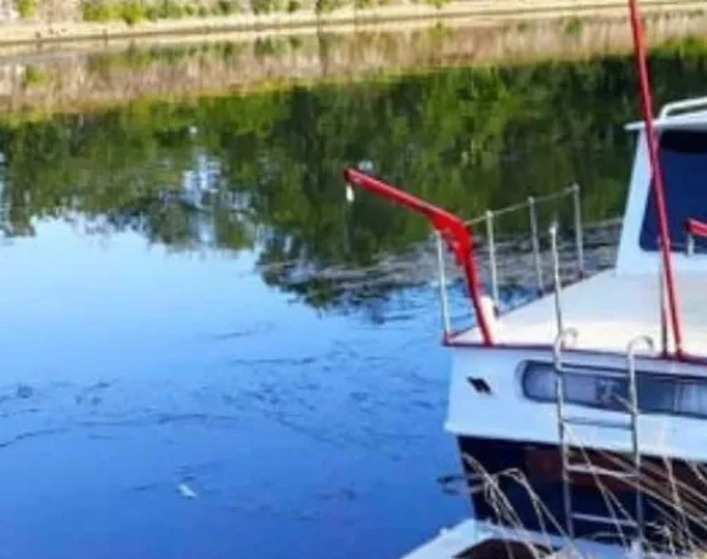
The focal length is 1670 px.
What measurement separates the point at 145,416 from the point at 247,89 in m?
22.8

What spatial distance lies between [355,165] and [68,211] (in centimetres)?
431

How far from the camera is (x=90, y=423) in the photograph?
41.5ft

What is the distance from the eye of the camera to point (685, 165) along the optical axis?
10266 millimetres

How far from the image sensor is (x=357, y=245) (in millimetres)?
18818

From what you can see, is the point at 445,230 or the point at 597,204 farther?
the point at 597,204

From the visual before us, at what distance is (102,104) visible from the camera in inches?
1281

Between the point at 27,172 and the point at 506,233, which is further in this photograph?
the point at 27,172

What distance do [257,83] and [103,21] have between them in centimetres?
1374

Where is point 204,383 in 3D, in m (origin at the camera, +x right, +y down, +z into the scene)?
(-1.19, 0.84, 13.49)

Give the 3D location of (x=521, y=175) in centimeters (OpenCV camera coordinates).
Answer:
(231, -143, 2282)

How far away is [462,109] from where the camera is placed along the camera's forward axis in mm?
30112

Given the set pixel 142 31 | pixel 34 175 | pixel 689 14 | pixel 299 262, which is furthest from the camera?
pixel 689 14

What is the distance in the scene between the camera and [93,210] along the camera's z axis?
21.6 meters

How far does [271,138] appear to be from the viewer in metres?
27.0

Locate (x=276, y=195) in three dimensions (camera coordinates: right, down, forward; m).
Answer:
(-1.00, -1.10, 21.97)

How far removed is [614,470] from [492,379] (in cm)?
84

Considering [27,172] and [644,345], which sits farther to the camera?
[27,172]

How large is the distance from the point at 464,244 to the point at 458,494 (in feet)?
8.36

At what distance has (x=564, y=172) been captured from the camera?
75.7ft

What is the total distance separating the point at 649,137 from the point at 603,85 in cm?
2664

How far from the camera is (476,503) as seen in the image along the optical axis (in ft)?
29.7

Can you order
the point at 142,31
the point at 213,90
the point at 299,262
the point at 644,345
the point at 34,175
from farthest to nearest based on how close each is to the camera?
the point at 142,31
the point at 213,90
the point at 34,175
the point at 299,262
the point at 644,345
